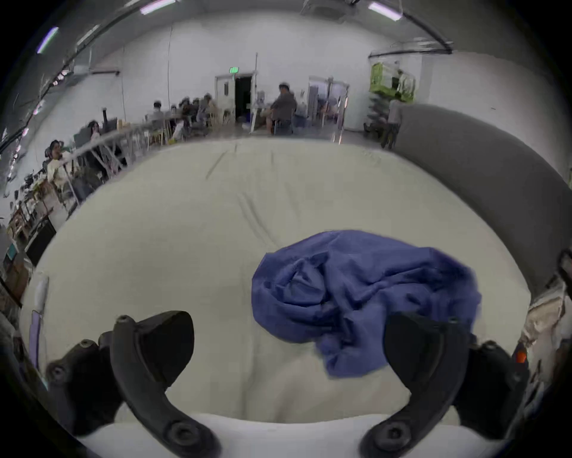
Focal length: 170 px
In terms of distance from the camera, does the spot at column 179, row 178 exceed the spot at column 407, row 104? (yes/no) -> No.
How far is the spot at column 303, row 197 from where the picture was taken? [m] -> Around 0.443m.
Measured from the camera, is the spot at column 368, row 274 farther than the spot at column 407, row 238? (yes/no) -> No.
